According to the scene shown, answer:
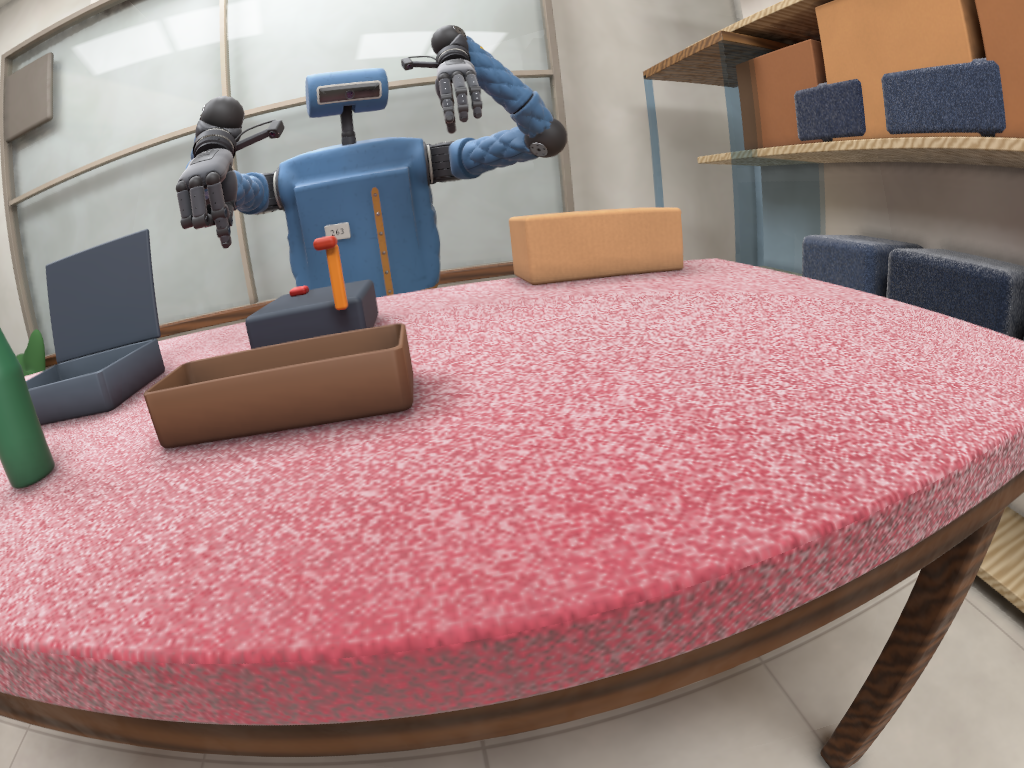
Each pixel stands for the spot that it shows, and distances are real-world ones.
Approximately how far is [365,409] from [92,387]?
1.257 feet

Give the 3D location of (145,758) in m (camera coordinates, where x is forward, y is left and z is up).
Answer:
(0.642, 0.792, -0.809)

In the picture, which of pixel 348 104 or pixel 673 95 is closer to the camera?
pixel 348 104

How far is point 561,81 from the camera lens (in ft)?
6.60

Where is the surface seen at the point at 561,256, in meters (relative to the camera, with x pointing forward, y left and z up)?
(0.831, -0.085, 0.219)

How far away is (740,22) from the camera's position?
1.31 meters

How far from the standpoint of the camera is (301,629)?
0.536ft

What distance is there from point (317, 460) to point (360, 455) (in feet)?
0.10

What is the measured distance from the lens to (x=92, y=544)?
0.689 feet

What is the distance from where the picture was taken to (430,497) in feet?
0.82

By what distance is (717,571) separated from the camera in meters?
0.17

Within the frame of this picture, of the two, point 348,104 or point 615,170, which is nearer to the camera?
point 348,104

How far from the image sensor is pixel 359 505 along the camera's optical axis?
9.72 inches

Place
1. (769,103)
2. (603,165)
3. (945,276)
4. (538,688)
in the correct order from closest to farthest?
(538,688)
(945,276)
(769,103)
(603,165)

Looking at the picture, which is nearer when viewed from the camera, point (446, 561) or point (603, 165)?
point (446, 561)

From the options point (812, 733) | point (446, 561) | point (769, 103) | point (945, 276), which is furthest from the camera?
point (769, 103)

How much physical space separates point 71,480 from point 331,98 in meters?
1.04

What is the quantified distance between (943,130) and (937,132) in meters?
0.02

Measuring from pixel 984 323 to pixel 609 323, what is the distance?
1024 millimetres

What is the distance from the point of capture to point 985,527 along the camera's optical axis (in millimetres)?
352

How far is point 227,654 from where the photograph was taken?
14.9 cm

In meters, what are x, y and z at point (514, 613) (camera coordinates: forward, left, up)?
(0.168, -0.001, -0.084)

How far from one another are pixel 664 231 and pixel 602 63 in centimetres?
184.7
